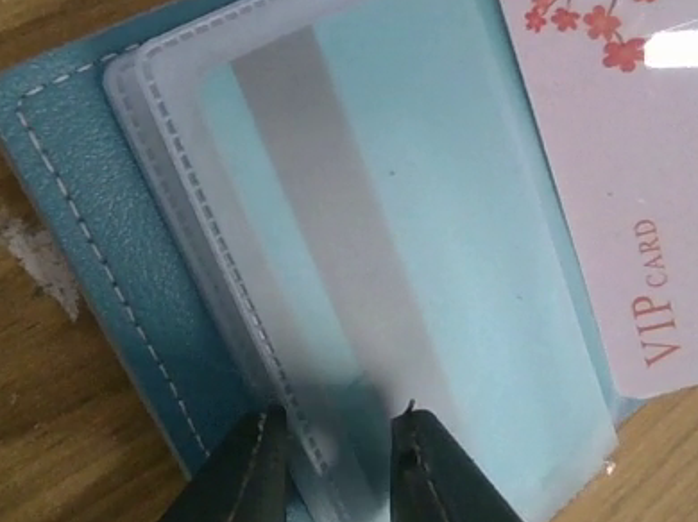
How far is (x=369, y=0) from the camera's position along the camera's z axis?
3.50 inches

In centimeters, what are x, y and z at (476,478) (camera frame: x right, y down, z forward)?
(1.3, 2.2, 7.4)

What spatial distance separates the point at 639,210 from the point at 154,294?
7.6 centimetres

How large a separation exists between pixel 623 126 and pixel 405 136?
1.46 inches

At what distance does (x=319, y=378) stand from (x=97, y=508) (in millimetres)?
34

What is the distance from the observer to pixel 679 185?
0.365 feet

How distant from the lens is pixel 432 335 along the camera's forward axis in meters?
0.103

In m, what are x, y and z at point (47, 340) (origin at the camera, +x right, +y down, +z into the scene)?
(-0.038, 0.010, 0.088)

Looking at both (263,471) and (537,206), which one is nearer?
(263,471)

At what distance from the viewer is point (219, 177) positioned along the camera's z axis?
8.4 centimetres

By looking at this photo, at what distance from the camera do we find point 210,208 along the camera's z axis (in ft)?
0.279

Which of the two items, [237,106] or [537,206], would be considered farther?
[537,206]

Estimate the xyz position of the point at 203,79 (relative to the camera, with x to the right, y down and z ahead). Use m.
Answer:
(-0.017, -0.021, 0.081)

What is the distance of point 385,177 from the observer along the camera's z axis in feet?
0.306

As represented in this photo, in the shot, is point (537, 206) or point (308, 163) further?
point (537, 206)

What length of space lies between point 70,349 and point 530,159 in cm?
7.1

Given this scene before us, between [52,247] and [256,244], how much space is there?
0.025 meters

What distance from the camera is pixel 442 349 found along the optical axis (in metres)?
0.104

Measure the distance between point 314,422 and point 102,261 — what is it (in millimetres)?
36

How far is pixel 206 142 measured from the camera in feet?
0.271

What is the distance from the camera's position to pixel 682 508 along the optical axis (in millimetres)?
162
